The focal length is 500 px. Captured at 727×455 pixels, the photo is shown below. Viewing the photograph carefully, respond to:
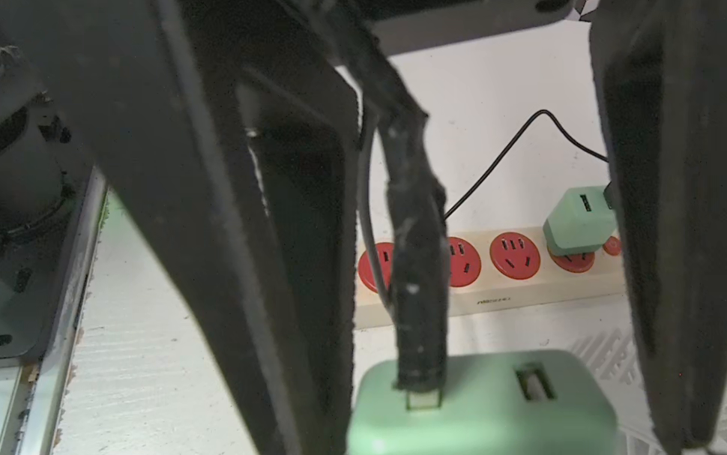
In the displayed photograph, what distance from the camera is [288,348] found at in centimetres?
7.3

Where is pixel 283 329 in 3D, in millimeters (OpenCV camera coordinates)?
(-10, 13, 72)

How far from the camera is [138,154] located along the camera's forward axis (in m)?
0.060

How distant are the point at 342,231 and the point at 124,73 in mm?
44

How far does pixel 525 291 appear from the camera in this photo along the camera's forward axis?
1.092 ft

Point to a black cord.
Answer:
[417,299]

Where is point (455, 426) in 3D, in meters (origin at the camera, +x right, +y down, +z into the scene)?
(0.013, 0.025, 0.066)

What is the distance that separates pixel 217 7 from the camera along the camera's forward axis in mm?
60

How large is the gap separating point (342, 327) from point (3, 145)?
27.5 cm

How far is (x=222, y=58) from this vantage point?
0.198ft

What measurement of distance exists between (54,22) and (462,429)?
0.205 ft

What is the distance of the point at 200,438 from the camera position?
28.5 cm

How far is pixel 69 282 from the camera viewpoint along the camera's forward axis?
0.327 meters

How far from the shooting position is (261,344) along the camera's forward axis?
0.070 meters

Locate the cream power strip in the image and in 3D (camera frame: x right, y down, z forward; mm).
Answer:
(486,272), at (84, 28, 326)

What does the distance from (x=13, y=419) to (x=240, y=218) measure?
28.9 cm
